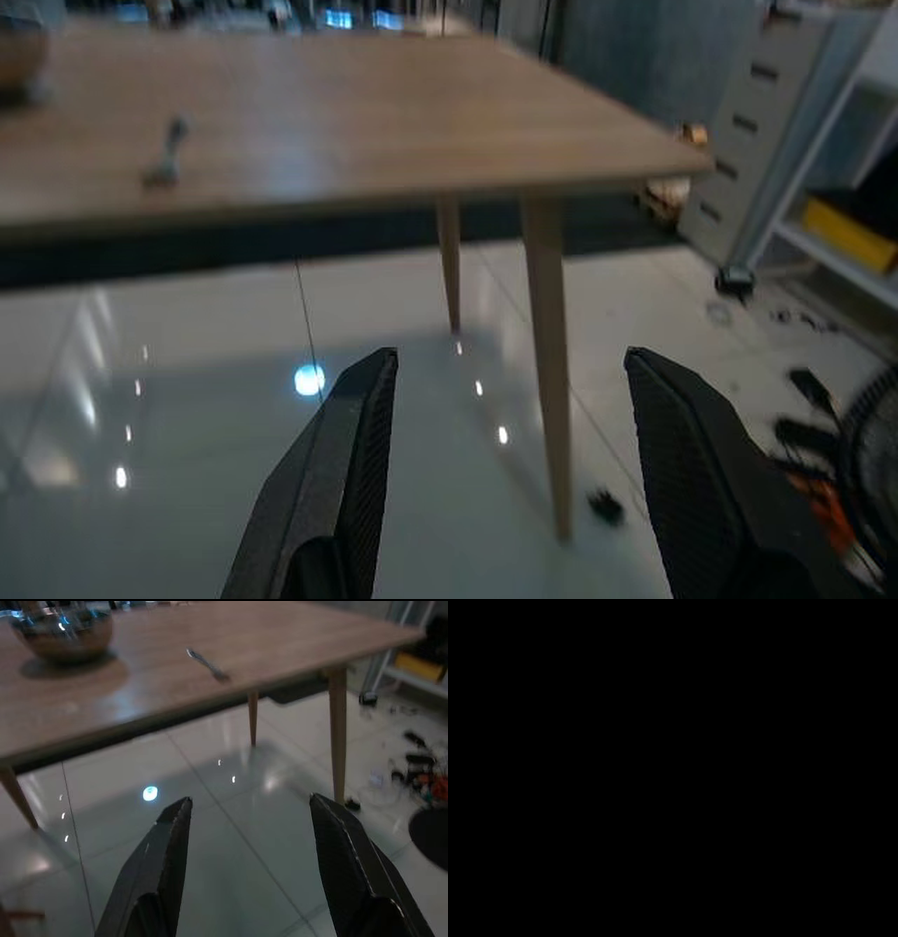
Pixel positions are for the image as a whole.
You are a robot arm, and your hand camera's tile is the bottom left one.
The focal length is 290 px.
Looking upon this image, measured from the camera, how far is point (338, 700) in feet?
2.60

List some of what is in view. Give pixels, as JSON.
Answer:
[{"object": "bowl", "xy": [66, 633]}]

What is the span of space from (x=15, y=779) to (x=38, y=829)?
0.22 m

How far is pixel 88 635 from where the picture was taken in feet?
1.56

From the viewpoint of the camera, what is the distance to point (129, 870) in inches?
2.90

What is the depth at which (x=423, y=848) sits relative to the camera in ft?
3.24

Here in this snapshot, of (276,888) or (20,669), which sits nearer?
(20,669)

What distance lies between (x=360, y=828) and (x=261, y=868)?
902 millimetres

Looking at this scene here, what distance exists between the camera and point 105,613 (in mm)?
534

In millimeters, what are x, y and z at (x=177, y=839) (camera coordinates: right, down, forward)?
(-14, 21, 85)

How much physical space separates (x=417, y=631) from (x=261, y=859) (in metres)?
0.74

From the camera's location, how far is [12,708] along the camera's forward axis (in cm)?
38.2

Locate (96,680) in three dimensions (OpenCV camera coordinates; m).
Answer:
(-0.200, -0.133, 0.440)

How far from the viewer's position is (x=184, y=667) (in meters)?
0.47

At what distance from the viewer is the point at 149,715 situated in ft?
1.21

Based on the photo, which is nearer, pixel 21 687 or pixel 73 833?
pixel 21 687

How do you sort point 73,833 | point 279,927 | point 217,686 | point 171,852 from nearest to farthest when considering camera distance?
point 171,852 < point 217,686 < point 279,927 < point 73,833
